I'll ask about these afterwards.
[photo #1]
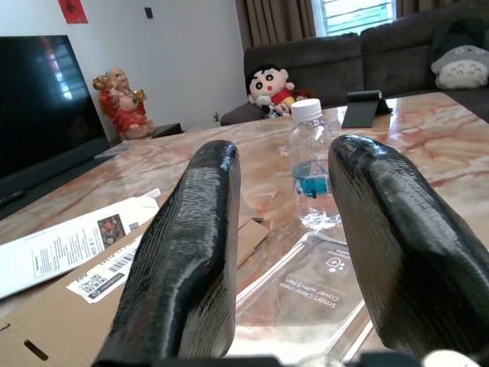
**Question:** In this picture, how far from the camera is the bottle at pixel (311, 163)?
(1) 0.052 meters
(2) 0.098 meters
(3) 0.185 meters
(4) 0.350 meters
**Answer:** 4

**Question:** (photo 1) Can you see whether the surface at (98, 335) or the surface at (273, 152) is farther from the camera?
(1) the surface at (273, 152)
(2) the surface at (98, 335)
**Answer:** 1

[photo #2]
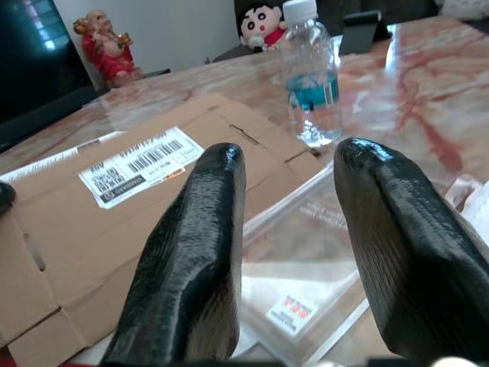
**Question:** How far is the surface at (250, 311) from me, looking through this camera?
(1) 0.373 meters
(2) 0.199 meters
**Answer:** 2

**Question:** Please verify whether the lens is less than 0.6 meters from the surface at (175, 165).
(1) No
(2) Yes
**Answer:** 2

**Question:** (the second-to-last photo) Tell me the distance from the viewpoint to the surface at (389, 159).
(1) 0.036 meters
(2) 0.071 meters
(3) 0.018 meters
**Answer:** 2

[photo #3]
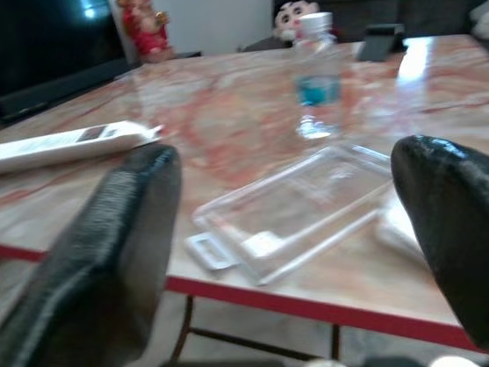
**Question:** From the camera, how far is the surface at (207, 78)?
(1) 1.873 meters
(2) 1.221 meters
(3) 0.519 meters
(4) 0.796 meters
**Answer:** 4

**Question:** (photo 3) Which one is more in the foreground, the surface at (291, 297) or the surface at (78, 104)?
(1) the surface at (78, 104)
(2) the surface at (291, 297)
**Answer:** 2

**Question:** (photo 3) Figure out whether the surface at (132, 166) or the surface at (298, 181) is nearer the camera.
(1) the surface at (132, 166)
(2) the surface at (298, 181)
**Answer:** 1

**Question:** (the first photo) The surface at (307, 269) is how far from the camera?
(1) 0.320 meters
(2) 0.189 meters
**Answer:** 1

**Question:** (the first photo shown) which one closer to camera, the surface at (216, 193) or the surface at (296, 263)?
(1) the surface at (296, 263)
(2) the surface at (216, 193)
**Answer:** 2

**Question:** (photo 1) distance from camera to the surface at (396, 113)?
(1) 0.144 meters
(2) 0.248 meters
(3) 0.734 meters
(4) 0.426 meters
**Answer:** 3

